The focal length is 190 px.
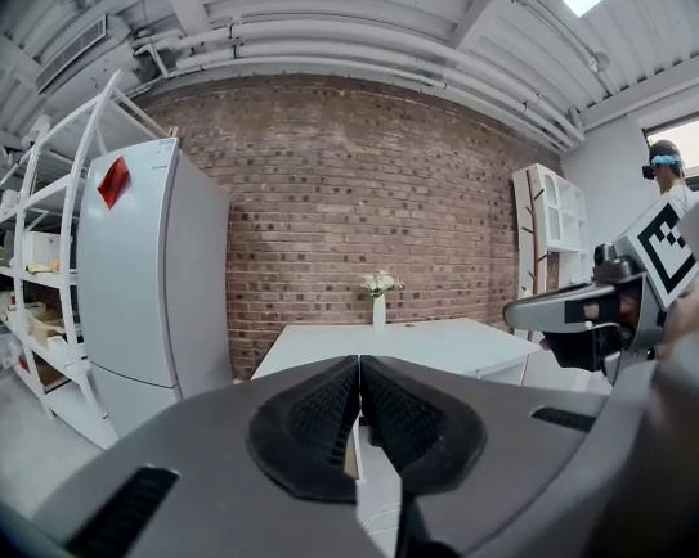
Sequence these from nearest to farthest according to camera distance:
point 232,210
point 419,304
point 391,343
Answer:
point 391,343 → point 232,210 → point 419,304

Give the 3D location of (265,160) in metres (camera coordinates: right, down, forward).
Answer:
(-0.517, -0.709, 0.998)

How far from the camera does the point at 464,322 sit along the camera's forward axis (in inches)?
45.71

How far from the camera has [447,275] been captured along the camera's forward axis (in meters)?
1.233

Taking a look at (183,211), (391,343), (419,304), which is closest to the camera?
(183,211)

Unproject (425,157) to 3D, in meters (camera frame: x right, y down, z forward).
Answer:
(0.530, -0.850, 1.141)

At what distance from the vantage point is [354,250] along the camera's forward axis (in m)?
1.125

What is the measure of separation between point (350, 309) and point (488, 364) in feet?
2.500

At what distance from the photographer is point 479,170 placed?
121.5 cm

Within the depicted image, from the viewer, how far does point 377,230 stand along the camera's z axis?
1.136 m

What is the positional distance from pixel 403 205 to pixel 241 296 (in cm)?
113.2

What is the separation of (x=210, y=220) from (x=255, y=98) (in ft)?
3.199

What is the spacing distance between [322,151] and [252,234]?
660 mm

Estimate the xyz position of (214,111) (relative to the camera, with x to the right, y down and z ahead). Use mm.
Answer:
(-958, -1125, 897)

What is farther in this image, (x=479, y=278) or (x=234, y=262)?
(x=479, y=278)

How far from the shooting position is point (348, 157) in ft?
3.505

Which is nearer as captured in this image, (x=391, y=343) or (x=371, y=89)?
(x=391, y=343)

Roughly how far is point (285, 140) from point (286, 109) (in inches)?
10.11

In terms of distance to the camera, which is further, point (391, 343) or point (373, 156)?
point (373, 156)

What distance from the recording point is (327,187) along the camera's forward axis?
3.506 feet

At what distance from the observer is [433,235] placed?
1193mm

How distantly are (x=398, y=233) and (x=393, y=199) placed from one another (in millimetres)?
217

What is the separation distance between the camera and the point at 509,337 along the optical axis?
0.836 m
